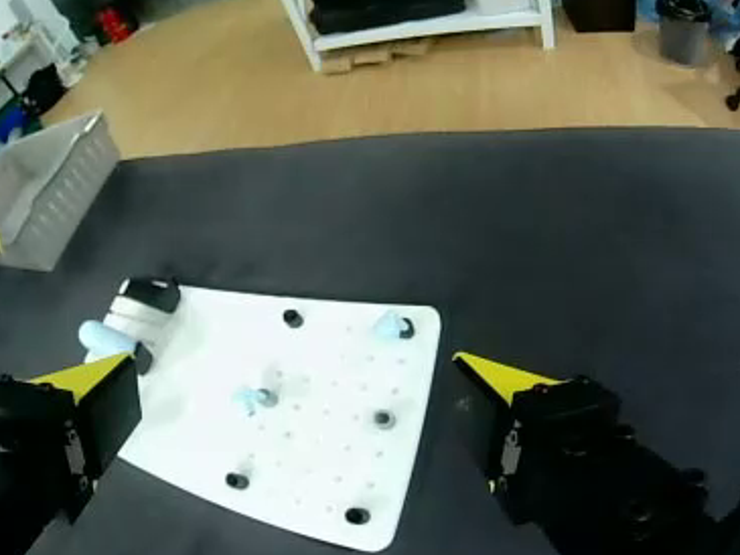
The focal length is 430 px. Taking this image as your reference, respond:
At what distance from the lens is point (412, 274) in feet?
1.015

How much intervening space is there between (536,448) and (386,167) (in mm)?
333

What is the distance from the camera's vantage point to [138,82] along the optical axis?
2.575 m

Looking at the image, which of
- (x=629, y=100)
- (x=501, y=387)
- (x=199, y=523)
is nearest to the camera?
(x=501, y=387)

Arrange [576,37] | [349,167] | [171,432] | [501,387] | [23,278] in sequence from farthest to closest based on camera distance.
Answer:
[576,37]
[23,278]
[349,167]
[171,432]
[501,387]

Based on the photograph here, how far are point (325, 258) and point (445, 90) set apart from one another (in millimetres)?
1490

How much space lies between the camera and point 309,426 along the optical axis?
10.31 inches

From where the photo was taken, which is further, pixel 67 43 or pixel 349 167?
pixel 67 43

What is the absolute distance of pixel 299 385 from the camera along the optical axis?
27.9cm

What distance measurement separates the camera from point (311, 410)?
10.53 inches

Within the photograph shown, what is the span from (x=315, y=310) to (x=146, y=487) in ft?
0.617

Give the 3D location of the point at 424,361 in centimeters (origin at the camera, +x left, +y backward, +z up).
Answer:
(-3.5, -26.8, -5.3)

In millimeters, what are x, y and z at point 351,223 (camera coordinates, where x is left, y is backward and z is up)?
(15, -351, 44)

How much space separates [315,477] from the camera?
0.796 ft

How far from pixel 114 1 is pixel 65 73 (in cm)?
90.6

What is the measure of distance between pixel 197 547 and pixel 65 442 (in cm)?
23.4

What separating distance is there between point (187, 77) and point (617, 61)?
244.4 cm

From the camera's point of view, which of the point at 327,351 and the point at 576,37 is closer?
the point at 327,351

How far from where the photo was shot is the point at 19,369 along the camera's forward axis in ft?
1.161

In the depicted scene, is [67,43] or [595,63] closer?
[595,63]

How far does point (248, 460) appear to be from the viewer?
256 mm

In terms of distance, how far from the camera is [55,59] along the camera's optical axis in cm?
307.8

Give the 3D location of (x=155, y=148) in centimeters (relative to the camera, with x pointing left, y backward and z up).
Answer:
(110.3, -194.4, 64.7)
